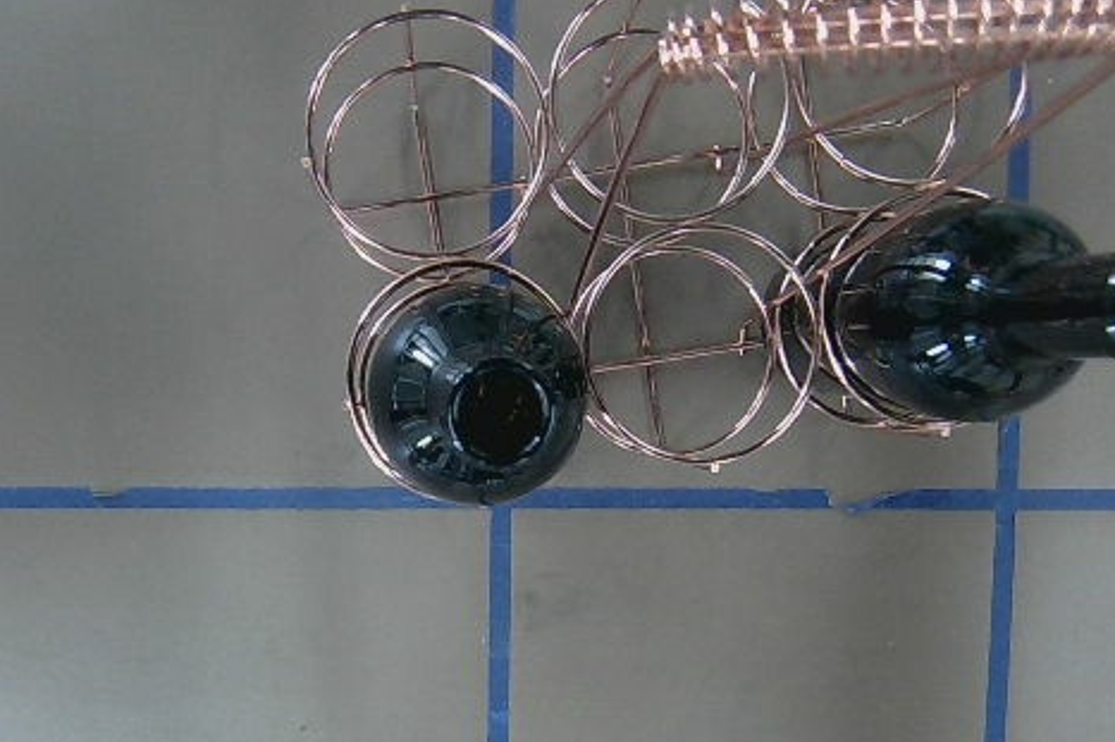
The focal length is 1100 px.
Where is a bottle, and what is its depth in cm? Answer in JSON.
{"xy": [972, 311], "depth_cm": 33.2}
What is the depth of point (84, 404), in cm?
50.4
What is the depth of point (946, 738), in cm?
52.4
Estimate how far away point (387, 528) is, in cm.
51.1
